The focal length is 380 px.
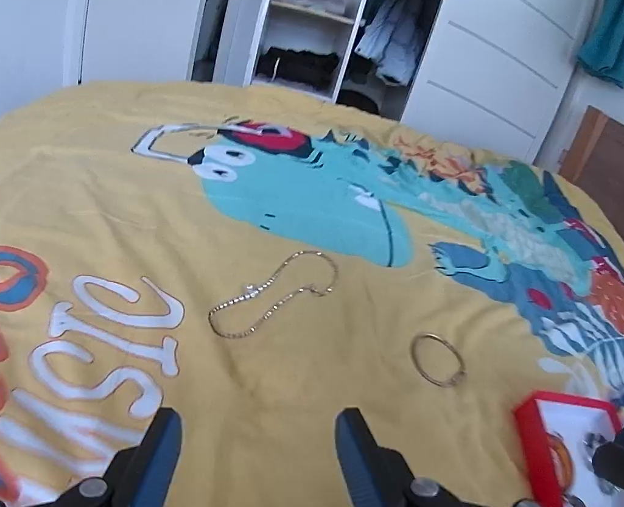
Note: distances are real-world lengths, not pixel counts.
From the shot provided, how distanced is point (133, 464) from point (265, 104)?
3.323 ft

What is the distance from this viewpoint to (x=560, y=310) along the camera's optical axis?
571 mm

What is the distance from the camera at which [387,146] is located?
3.159 feet

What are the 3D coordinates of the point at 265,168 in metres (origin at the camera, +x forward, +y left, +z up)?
(0.618, 0.074, 0.144)

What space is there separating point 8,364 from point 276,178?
0.47 metres

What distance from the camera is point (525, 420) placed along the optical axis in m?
0.33

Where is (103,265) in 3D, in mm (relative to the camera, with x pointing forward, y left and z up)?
(328, 204, -6)

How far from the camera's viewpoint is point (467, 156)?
1.18 m

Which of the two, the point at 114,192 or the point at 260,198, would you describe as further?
the point at 260,198

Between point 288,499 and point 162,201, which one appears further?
point 162,201

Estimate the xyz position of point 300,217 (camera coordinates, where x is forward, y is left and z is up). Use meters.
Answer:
(0.516, 0.015, 0.050)

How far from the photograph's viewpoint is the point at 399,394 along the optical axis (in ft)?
1.07

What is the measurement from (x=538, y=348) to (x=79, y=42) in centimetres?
246.2

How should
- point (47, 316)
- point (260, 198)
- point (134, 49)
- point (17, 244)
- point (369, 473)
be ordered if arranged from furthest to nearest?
point (134, 49), point (260, 198), point (17, 244), point (47, 316), point (369, 473)

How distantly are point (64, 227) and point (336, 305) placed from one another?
12.48 inches

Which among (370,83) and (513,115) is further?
(370,83)

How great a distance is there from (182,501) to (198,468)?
28mm

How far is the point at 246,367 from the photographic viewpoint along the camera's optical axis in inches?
11.83

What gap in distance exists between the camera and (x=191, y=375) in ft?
0.89

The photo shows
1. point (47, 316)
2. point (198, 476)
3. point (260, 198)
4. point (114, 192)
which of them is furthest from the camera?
point (260, 198)

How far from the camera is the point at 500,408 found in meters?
0.35

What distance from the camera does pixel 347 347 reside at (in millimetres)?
351

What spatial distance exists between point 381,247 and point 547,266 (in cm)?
45.2
